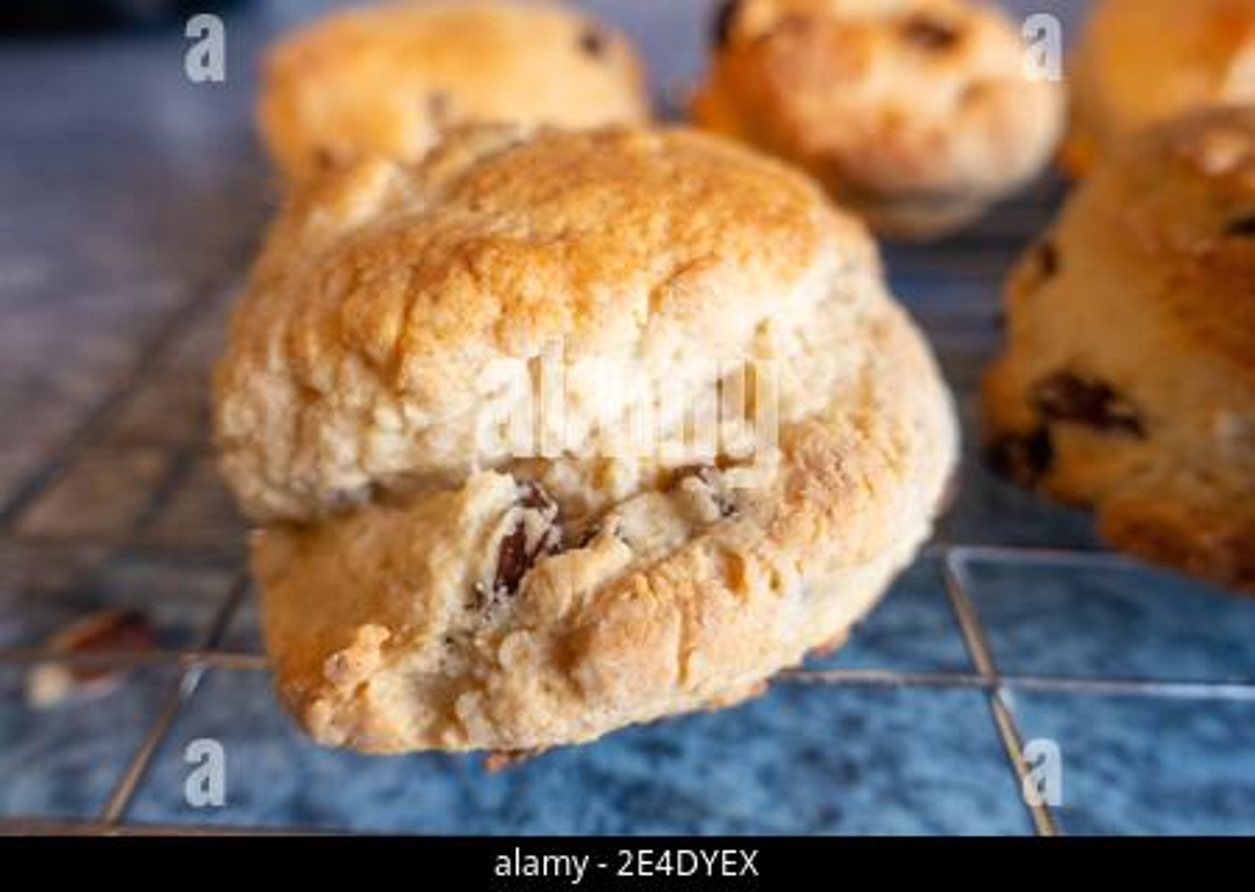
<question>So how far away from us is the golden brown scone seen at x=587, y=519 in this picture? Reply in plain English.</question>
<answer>The golden brown scone seen at x=587, y=519 appears at a camera distance of 15.8 cm.</answer>
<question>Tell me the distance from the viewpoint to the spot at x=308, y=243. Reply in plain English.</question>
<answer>From where the picture was taken, the spot at x=308, y=243 is about 17.7 cm away.</answer>
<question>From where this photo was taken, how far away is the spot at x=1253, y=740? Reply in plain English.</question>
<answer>Looking through the camera, the spot at x=1253, y=740 is about 17.5 cm away.</answer>
